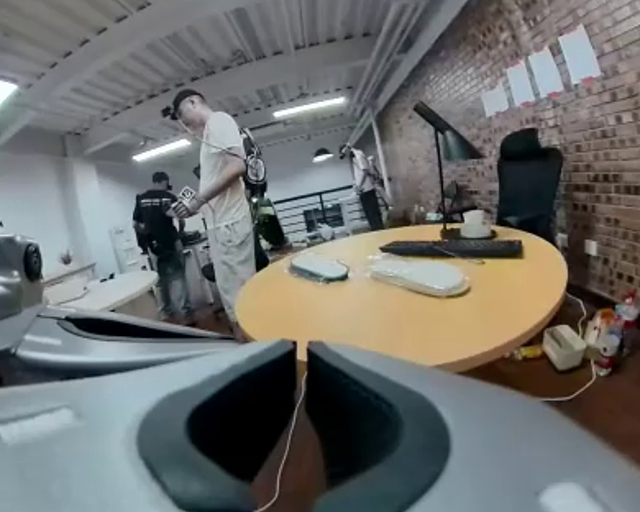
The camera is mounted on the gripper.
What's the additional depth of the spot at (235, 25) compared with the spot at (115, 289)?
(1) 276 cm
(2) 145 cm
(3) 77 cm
(3) 77 cm
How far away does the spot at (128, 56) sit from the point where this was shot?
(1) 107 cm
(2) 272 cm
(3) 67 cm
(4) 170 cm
(4) 170 cm
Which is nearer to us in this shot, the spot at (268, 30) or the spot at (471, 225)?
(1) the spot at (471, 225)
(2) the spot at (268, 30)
(1) the spot at (471, 225)
